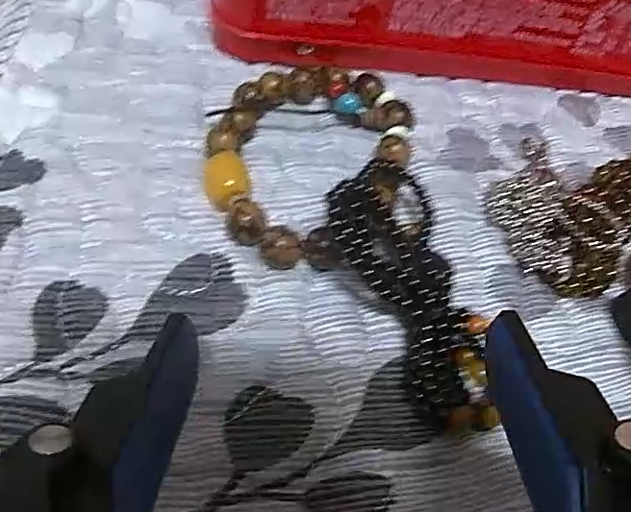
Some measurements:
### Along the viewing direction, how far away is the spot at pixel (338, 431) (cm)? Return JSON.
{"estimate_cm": 13.6}

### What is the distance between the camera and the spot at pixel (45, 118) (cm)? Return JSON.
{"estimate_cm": 17.0}

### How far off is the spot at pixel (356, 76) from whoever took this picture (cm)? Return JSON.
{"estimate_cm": 21.0}

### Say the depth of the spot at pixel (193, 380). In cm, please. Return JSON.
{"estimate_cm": 11.5}

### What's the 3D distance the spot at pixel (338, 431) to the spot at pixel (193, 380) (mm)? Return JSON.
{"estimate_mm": 40}

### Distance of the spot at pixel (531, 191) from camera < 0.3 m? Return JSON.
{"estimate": true}

